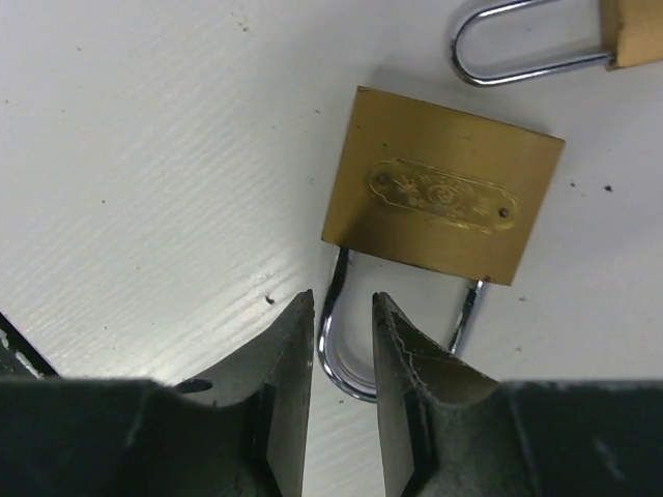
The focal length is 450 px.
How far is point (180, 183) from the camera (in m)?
0.158
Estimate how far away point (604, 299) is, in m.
0.164
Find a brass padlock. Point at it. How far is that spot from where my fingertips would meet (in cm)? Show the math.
Where the fingertips would meet: pixel (342, 300), depth ≈ 15.0 cm
Brass padlock: pixel (444, 171), depth ≈ 13.7 cm
Ahead = object depth − fingertip depth = 13.7 − 15.0 = -1.3 cm
Right of the fingertips ≈ 3.2 cm
Down from the fingertips ≈ -4.1 cm
Distance = √(ahead² + right² + down²) = √((-1.3)² + 3.2² + (-4.1)²) = 5.4 cm
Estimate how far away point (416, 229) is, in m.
0.142
